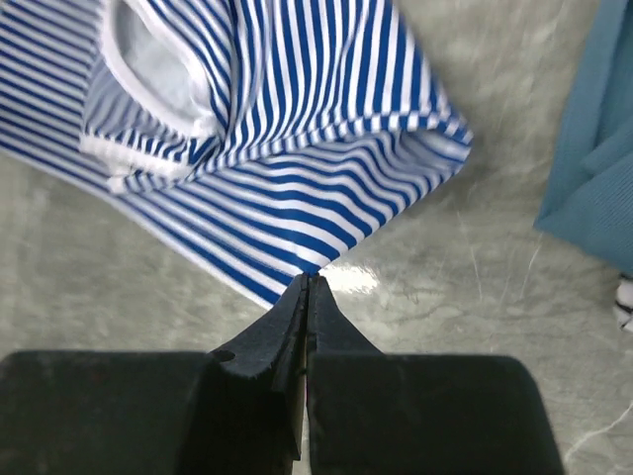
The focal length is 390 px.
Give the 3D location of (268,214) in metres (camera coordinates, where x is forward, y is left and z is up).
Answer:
(0.264, 0.038, 0.015)

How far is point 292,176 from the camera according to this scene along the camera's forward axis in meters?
0.253

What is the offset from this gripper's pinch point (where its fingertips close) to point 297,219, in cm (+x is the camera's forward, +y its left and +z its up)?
(10.1, 1.2, 2.9)

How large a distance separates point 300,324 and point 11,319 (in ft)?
1.489

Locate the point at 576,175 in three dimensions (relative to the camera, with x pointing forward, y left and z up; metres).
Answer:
(0.202, -0.132, 0.032)

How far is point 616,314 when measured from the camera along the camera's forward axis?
21.5 cm

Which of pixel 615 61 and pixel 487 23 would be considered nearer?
pixel 615 61

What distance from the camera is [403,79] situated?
224 millimetres

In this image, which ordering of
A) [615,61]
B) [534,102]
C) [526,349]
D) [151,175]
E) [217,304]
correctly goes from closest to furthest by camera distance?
[615,61]
[534,102]
[526,349]
[151,175]
[217,304]

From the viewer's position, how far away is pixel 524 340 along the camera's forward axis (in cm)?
24.2

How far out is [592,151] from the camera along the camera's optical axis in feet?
0.647

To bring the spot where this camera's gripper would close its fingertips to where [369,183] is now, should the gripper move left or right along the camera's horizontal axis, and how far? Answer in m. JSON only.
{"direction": "right", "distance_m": 0.032}

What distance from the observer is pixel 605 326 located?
0.225 metres

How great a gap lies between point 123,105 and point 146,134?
0.107 ft

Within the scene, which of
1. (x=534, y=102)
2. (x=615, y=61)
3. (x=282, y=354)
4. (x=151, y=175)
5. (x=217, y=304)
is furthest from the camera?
(x=217, y=304)

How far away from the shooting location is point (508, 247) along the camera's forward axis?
0.236 metres

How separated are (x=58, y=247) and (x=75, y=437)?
0.409 metres

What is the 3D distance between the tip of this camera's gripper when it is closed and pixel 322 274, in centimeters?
13.0

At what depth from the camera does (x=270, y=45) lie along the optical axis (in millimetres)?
253

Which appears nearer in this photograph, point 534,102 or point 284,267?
point 534,102

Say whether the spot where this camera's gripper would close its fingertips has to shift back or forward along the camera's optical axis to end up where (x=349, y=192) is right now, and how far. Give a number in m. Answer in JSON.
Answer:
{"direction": "forward", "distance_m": 0.083}

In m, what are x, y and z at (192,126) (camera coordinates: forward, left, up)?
(0.269, 0.092, 0.076)

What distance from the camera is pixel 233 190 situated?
276 mm

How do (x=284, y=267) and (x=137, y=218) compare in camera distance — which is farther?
(x=137, y=218)

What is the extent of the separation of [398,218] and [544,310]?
0.105 meters

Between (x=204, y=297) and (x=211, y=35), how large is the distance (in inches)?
7.70

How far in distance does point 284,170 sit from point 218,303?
0.421 ft
